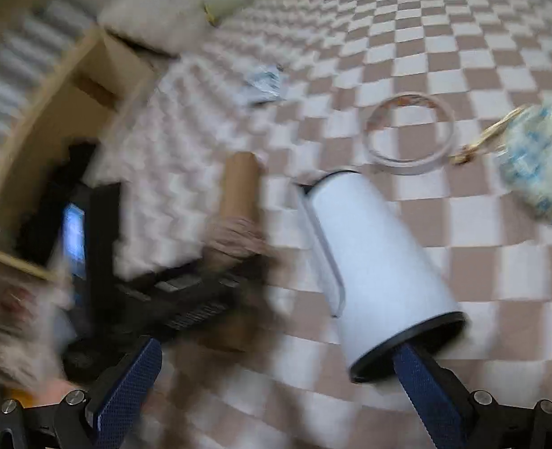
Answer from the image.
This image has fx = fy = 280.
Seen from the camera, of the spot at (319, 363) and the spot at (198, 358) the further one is the spot at (198, 358).
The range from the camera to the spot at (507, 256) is 5 in.
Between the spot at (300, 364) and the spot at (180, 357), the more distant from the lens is the spot at (180, 357).
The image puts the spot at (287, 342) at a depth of 8 in.
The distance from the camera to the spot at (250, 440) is 7 in.
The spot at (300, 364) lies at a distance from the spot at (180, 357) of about 6 in.
